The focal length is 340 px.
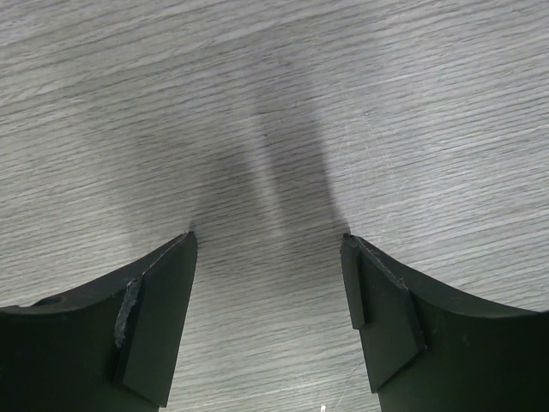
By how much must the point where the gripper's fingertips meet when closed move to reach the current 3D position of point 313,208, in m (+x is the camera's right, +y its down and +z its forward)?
(0.020, -0.017, 0.001)

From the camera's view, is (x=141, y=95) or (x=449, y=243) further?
(x=449, y=243)

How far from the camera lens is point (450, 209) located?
0.152 m

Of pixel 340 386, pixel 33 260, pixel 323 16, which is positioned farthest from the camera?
pixel 340 386

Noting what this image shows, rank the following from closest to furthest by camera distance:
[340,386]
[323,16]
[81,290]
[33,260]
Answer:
[81,290] → [323,16] → [33,260] → [340,386]

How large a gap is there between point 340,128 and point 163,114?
0.242 feet

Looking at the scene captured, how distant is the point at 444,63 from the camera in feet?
0.446

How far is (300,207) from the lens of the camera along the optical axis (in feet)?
0.491

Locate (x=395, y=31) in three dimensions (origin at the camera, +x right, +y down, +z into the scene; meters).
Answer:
(0.047, -0.069, 0.132)

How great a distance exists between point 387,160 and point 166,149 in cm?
9.5

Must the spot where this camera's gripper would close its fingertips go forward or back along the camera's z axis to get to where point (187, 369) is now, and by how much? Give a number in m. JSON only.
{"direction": "forward", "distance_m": 0.020}

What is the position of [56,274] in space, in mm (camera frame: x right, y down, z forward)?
(-102, 32, 154)

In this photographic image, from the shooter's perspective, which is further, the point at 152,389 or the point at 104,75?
the point at 104,75

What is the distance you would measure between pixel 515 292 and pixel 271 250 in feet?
0.401

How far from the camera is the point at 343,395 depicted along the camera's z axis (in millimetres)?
176

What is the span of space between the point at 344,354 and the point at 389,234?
67mm

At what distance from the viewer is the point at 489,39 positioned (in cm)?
13.4

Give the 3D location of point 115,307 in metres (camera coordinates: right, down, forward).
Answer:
(-0.037, 0.023, 0.077)

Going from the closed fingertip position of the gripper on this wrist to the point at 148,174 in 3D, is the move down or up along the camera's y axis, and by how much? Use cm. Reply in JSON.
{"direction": "up", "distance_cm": 3.1}

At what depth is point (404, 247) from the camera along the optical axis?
0.512 ft

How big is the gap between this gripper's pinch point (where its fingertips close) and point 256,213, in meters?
0.016

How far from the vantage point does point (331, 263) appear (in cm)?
15.7

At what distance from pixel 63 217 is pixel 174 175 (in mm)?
54

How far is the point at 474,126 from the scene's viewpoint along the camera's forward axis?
143 millimetres

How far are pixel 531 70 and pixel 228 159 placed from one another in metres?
0.131

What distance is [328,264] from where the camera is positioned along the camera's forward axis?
0.515 feet

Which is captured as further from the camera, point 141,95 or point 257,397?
point 257,397
